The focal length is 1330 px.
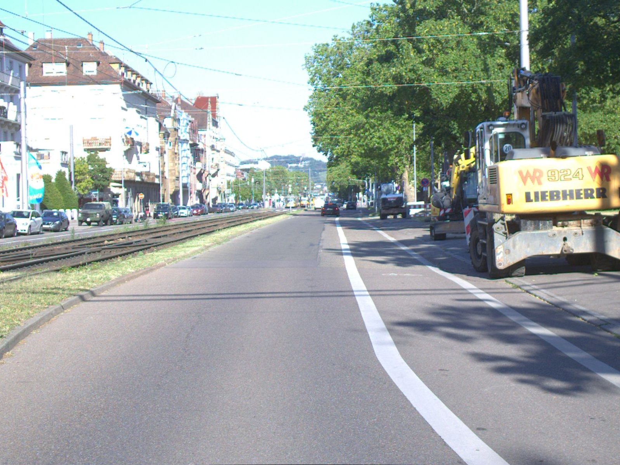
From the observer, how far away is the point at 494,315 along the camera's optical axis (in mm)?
19001

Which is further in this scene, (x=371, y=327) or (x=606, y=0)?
(x=606, y=0)

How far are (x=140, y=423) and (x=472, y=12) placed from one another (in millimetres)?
52399

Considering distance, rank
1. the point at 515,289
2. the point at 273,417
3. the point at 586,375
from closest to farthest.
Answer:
the point at 273,417 < the point at 586,375 < the point at 515,289

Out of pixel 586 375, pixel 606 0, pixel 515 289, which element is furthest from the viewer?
pixel 606 0

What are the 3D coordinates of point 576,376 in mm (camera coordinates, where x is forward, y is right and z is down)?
(12310, 2469, 1325)

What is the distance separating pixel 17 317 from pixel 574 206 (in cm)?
1225

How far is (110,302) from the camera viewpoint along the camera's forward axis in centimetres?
2111

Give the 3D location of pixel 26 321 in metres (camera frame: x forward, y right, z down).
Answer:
(16.41, -3.51, 1.09)

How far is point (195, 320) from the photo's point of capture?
18.0 meters

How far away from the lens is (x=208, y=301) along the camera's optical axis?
2124 centimetres

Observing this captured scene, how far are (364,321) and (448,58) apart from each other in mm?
41786

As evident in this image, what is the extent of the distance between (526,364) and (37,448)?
20.1ft

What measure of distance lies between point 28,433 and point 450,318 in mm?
10101

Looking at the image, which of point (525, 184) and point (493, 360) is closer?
point (493, 360)

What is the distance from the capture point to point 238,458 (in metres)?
8.16

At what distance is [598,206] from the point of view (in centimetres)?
2537

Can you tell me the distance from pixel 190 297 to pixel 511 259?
7113mm

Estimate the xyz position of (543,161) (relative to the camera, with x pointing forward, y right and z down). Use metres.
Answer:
(25.55, 4.48, -1.35)

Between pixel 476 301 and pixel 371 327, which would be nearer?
pixel 371 327

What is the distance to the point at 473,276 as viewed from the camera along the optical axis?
28.7 meters

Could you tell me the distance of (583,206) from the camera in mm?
25340

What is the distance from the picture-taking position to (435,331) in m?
16.4
